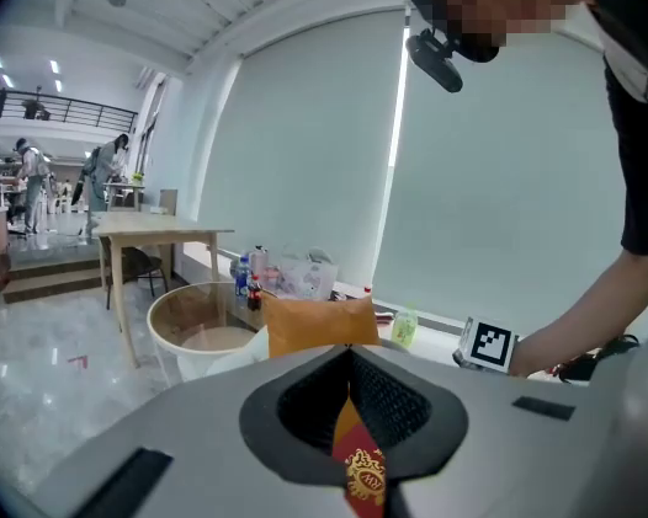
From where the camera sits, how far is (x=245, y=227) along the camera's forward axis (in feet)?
4.592

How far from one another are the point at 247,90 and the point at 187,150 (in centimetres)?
82.0

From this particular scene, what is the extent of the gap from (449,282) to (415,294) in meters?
0.179

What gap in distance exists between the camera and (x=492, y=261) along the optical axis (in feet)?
2.125

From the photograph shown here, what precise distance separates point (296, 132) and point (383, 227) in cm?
82.6

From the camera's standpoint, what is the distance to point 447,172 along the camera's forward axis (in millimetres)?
682

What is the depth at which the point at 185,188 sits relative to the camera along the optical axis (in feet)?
5.170

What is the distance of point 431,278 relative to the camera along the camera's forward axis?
2.661 feet

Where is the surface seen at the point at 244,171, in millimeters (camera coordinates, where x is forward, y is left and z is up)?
(1319, 627, 668)

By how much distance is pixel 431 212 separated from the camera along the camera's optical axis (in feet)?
2.472

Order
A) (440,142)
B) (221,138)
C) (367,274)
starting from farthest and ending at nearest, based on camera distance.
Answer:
1. (221,138)
2. (367,274)
3. (440,142)

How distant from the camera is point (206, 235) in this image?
116.0 cm

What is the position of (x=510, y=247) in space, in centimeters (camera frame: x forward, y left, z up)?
(59.3, -82.6, 4.1)

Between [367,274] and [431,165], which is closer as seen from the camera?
[431,165]

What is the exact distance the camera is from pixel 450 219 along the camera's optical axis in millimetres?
717

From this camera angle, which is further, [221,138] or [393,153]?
[221,138]

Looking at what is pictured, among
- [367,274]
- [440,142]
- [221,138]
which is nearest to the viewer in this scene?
[440,142]

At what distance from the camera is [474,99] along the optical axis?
20.82 inches

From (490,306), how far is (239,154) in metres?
1.951

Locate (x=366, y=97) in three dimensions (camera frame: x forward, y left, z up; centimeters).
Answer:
(79.6, -21.1, 88.4)

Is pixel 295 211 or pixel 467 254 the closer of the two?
pixel 467 254

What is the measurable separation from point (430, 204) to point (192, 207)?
2.059 metres

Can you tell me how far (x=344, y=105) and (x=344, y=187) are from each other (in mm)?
499
